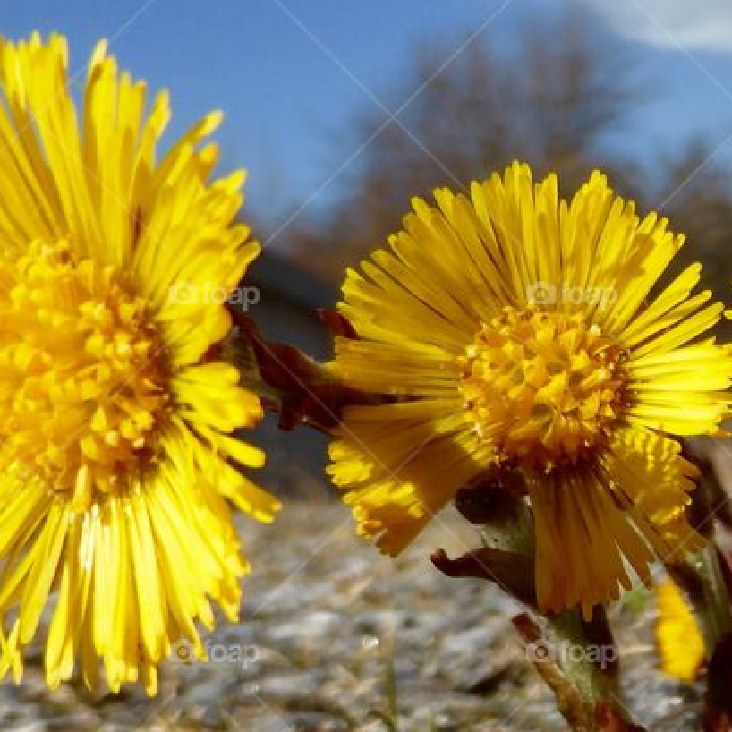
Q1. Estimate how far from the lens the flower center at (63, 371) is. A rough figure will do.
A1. Maybe 11cm.

